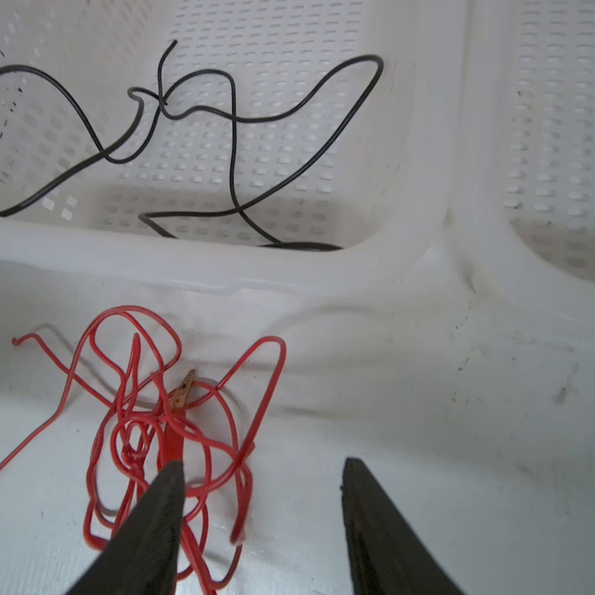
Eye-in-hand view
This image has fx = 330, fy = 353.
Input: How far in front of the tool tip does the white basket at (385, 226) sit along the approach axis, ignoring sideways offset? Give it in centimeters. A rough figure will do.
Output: Approx. 4 centimeters.
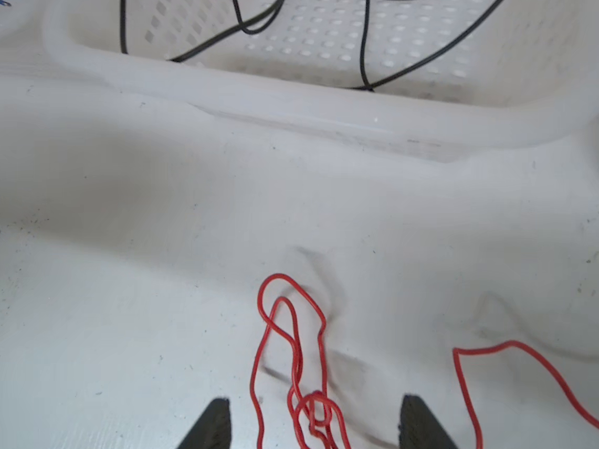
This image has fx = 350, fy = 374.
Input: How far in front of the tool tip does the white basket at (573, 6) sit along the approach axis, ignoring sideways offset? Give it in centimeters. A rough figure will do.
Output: Approx. 9 centimeters.
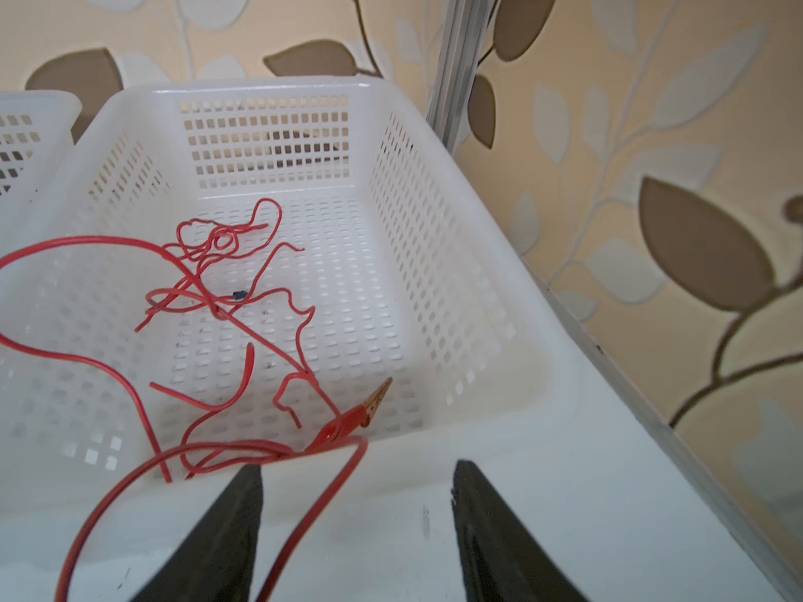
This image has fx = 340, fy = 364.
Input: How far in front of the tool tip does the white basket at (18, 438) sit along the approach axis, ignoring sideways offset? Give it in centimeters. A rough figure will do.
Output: Approx. 4 centimeters.
